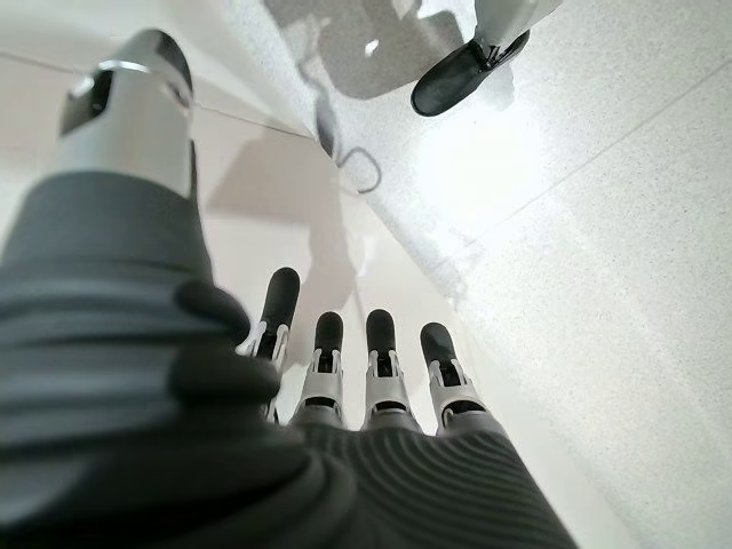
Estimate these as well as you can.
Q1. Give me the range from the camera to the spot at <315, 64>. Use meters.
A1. Approximately 0.579 m.

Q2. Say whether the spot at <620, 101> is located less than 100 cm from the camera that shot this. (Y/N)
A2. Y

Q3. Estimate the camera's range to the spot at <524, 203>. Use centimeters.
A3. Roughly 59.6 cm from the viewpoint.

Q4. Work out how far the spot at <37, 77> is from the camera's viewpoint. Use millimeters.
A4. Depth: 124 mm.

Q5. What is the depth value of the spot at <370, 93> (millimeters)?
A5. About 580 mm from the camera.

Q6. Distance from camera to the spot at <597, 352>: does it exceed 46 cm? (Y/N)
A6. Y

